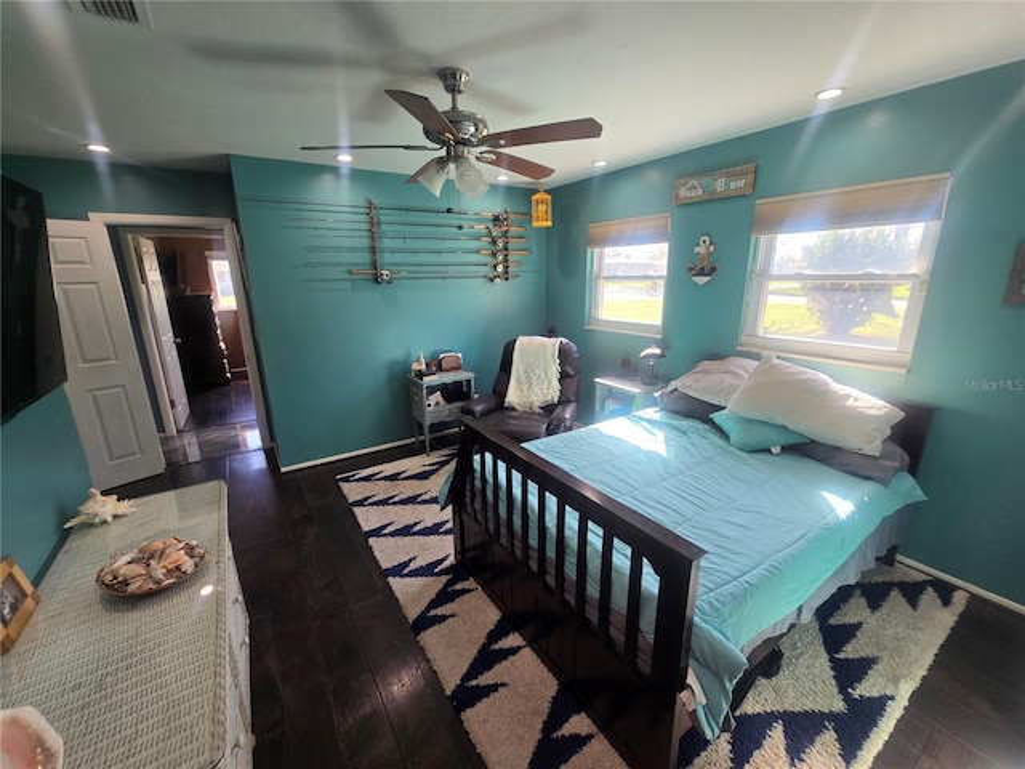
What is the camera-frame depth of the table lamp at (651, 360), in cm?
337.7
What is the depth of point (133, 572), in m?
1.306
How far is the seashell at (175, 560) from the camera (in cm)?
137.1
